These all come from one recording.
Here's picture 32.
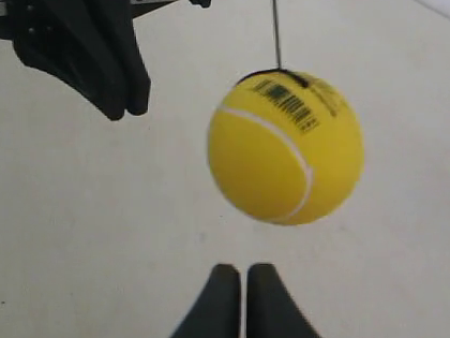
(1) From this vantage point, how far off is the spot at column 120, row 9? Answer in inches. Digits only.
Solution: 7.7
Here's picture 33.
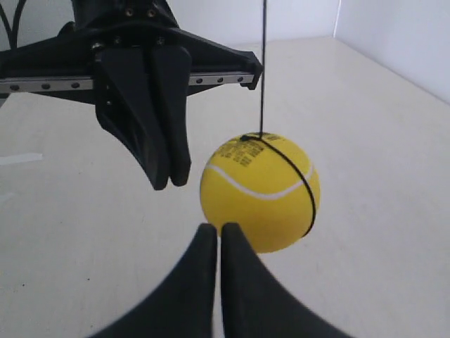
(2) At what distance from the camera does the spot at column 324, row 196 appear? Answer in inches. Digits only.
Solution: 14.7
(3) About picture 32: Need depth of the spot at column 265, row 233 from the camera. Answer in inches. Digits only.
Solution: 14.2
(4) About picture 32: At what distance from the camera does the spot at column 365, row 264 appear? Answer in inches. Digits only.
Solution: 13.1
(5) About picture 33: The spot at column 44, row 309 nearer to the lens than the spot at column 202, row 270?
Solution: No.
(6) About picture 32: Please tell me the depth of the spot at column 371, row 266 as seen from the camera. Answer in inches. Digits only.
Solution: 13.0
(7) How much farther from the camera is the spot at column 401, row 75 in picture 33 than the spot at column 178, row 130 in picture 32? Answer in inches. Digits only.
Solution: 6.9
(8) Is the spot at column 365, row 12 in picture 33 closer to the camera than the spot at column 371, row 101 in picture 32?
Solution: No.
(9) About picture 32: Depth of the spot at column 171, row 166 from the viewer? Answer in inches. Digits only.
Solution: 17.0
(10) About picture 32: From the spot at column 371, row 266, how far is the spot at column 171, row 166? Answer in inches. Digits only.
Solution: 7.1
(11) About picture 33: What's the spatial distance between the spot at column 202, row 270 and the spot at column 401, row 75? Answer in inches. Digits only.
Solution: 26.9
